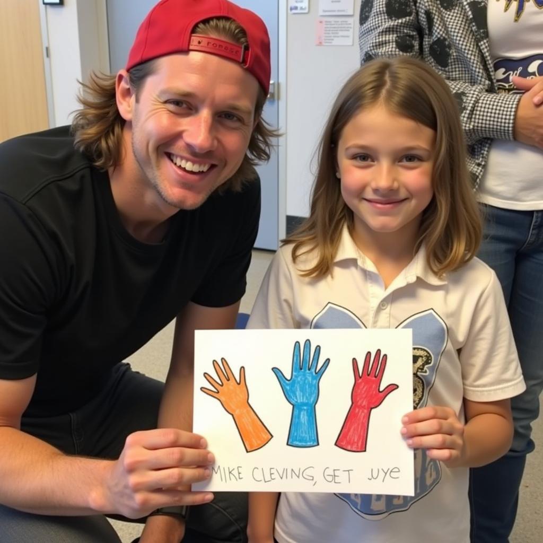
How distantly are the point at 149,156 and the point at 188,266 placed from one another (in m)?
0.23

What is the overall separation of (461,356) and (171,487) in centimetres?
53

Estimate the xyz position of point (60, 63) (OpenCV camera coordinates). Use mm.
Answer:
(-1393, -1372, 3785)

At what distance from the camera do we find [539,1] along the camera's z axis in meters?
0.99

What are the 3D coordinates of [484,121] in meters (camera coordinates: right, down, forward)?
(0.38, -0.27, 1.02)

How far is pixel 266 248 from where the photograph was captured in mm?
3920

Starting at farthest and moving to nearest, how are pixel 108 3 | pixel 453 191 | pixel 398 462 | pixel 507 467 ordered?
pixel 108 3 > pixel 507 467 > pixel 453 191 > pixel 398 462

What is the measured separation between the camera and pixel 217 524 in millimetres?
1176

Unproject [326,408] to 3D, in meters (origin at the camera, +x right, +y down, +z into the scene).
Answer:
(0.08, 0.20, 0.85)

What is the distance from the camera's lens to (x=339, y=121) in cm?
100

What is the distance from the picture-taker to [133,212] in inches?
41.9

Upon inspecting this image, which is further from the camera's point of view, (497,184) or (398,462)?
(497,184)

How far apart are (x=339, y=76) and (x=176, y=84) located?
2.48 metres

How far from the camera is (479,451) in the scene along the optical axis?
3.07ft

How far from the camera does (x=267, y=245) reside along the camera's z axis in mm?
3891

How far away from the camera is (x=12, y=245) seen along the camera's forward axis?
89 cm

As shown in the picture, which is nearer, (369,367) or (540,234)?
(369,367)

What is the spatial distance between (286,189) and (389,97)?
268cm

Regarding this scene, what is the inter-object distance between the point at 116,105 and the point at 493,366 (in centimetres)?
85

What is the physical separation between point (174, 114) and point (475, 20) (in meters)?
0.56

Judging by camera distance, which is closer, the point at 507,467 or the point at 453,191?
the point at 453,191

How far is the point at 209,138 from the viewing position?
944 mm

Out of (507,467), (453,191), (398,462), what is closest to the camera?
(398,462)
